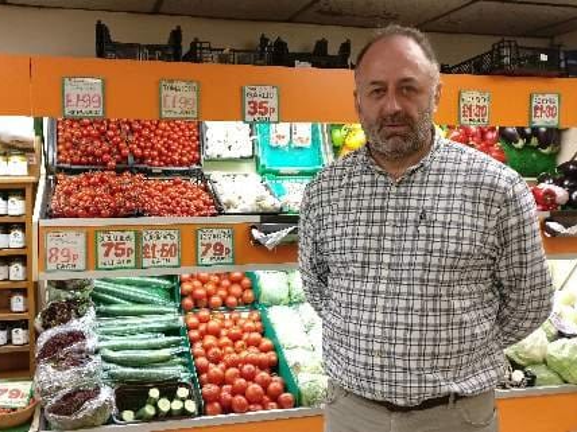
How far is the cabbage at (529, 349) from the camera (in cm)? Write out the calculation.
Endpoints: (507, 357), (546, 332)
True size: about 27.4 cm
Size in pixels = sqrt((546 - 507)^2 + (357 - 332)^2) = 46 px
Focal length: about 620 px
Depth = focal length * true size / size in pixels = 620 * 27.4 / 46 = 369.3 cm
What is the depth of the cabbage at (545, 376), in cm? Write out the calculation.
Endpoints: (526, 367), (564, 383)
True size: about 23.9 cm
Size in pixels = sqrt((564 - 526)^2 + (383 - 367)^2) = 41 px
Depth = focal length * true size / size in pixels = 620 * 23.9 / 41 = 361.4 cm
